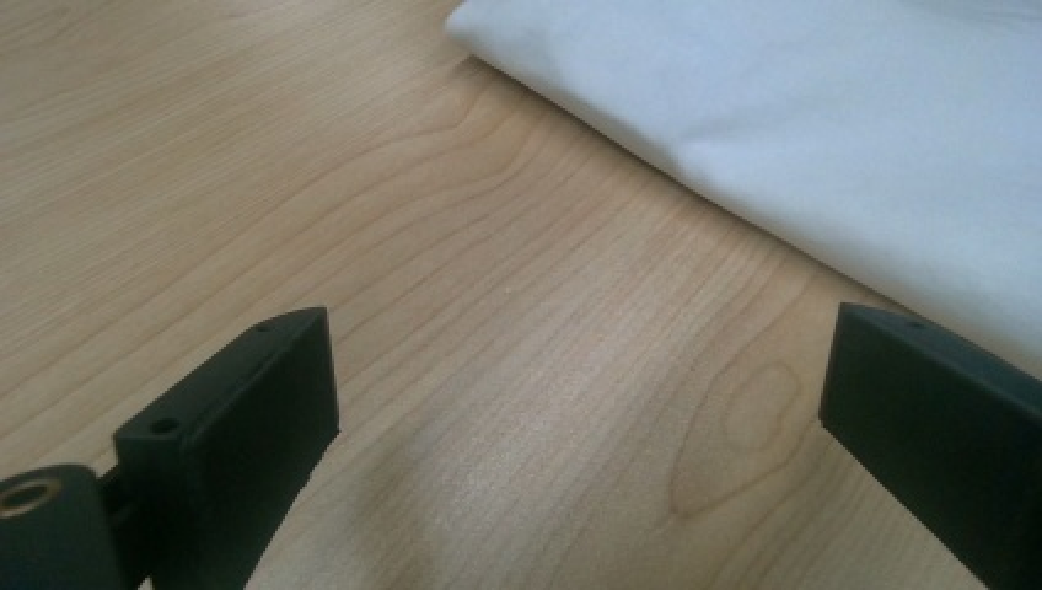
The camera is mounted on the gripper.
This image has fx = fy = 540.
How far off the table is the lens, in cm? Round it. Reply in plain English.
It's 12 cm up.
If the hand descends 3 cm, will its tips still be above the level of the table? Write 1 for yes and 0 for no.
0
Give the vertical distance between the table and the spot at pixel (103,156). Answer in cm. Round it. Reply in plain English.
Its height is 0 cm.
